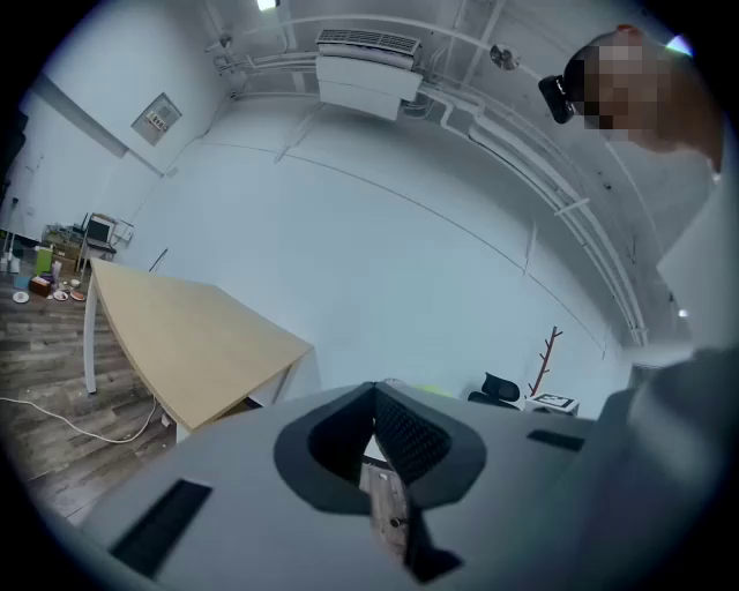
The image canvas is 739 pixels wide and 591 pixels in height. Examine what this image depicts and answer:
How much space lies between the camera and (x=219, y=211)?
129.7cm

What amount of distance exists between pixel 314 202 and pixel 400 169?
859 millimetres

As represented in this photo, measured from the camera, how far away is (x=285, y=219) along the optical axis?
1.313 meters

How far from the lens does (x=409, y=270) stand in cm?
131.4

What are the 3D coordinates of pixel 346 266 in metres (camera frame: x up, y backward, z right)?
(0.221, -1.295, -0.169)

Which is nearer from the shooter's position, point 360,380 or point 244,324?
point 244,324

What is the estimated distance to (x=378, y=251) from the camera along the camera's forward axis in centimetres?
131.9

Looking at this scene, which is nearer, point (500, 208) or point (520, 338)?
point (520, 338)

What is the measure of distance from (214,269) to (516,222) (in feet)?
9.799

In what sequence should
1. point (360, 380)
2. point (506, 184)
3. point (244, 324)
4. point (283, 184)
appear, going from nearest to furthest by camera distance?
point (244, 324) → point (360, 380) → point (283, 184) → point (506, 184)

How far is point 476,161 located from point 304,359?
264.1 centimetres

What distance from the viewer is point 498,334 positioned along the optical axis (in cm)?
129.5

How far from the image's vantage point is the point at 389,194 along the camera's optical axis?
4.535 feet

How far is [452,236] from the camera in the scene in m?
1.368

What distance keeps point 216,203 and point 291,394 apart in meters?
1.943

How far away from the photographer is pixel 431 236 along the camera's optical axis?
1.357 meters

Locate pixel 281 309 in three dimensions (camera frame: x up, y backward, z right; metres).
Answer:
(-0.111, -1.231, -0.666)

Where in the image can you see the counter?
(185,336)
